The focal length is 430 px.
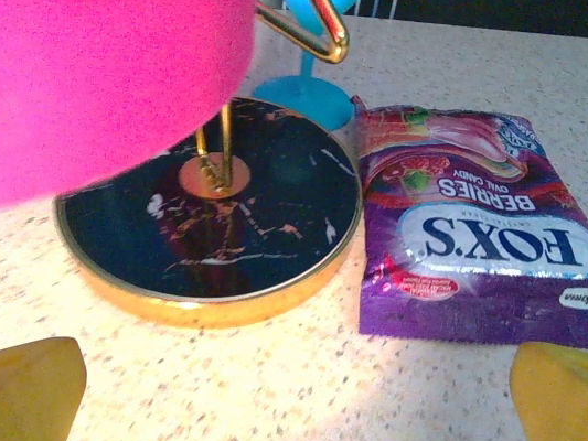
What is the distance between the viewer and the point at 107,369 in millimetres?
172

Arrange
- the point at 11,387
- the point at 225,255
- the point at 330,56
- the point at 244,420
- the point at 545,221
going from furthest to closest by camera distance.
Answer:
the point at 545,221
the point at 225,255
the point at 244,420
the point at 330,56
the point at 11,387

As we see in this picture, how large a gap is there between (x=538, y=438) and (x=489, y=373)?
10.8 centimetres

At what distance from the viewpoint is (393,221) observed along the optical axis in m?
0.20

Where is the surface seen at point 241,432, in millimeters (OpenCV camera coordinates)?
(-20, 79, 161)

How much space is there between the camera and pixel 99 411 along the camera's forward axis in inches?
6.34

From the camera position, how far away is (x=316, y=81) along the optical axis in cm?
33.2

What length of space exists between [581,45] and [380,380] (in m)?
0.44

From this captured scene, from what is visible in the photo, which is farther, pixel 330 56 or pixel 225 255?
pixel 225 255

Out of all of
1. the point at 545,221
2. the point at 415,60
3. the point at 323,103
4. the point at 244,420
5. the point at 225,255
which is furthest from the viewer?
the point at 415,60

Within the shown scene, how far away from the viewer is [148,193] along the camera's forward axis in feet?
0.69

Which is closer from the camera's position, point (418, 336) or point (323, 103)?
point (418, 336)

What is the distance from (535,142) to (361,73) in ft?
0.49

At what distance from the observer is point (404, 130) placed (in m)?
0.24

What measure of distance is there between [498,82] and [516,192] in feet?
0.61

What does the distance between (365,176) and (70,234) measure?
14.8cm

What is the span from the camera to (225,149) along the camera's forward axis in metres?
0.21

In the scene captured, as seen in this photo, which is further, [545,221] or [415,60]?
[415,60]

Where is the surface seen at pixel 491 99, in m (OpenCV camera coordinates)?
(0.160, -0.098, 0.344)

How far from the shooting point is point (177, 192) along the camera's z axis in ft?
0.70

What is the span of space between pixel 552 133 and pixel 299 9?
21.1 cm

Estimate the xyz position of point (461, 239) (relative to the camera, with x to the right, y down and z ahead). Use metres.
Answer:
(0.076, 0.009, 0.196)

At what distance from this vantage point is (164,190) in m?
0.21
